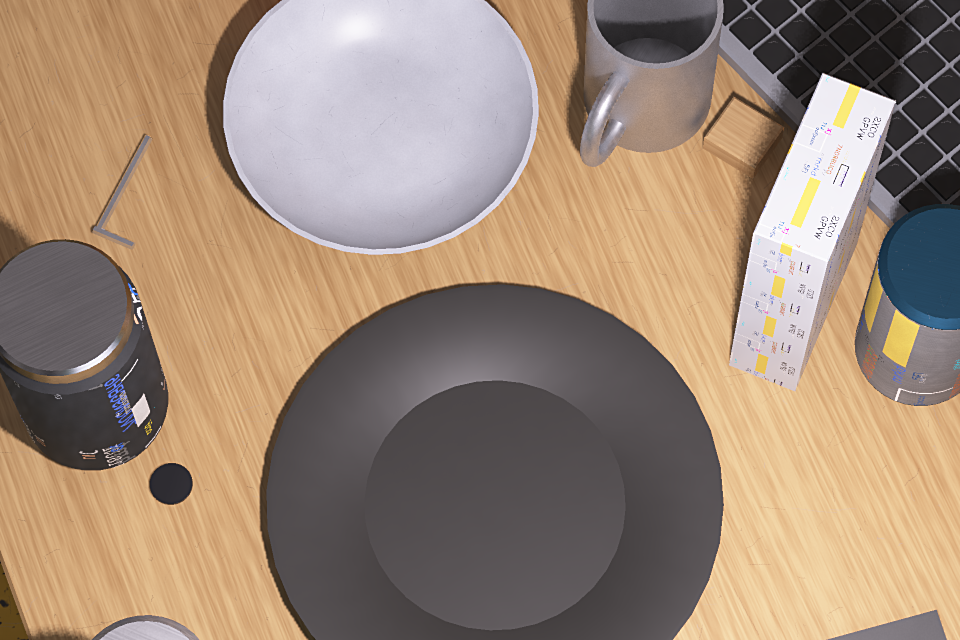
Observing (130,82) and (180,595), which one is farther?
(130,82)

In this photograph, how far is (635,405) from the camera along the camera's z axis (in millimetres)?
1606

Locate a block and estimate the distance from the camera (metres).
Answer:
(743,137), 1.651 metres

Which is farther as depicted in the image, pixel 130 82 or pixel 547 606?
pixel 130 82

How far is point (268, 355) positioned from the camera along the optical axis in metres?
1.63

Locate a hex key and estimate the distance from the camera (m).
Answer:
(117,197), 1.657 m

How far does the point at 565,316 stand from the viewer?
5.318 ft

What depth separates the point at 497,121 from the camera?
166.1 centimetres

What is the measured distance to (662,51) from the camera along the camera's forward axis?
1684mm

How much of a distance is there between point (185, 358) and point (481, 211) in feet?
0.57

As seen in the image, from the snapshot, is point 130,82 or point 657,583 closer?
point 657,583

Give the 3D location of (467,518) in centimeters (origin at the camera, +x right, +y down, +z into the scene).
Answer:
(-0.6, 10.2, 159.2)

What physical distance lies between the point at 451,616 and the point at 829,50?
1.214 ft

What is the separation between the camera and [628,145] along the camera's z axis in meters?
1.66

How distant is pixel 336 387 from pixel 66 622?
183mm

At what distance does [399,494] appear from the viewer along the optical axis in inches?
62.88

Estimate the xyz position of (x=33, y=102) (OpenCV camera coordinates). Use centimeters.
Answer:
(-24.2, -11.8, 168.2)

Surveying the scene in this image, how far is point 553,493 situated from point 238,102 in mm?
269

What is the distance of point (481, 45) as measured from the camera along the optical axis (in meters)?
1.67
